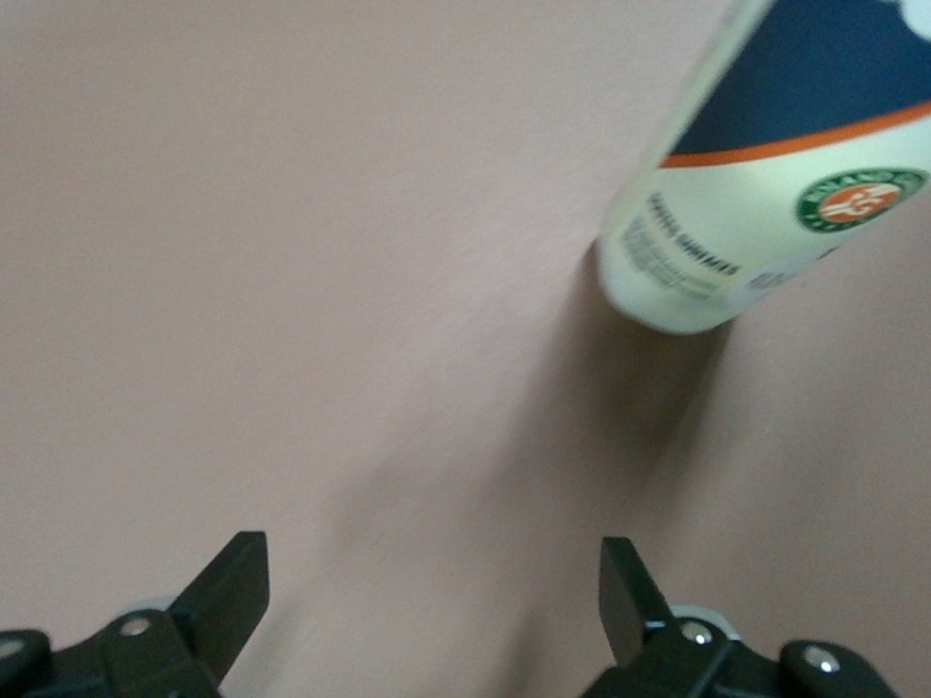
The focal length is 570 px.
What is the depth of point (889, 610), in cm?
23.1
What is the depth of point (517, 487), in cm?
23.1
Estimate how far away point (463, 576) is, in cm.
21.9
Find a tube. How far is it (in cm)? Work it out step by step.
Position in the image: (757, 189)
Endpoints: (681, 98), (878, 219)
Size in pixels = √((878 - 681)² + (219 - 98)²) = 231 px
Physical size ≈ 6.8 cm
Distance = focal length · physical size / size in pixels = 570 · 6.8 / 231 = 16.8 cm
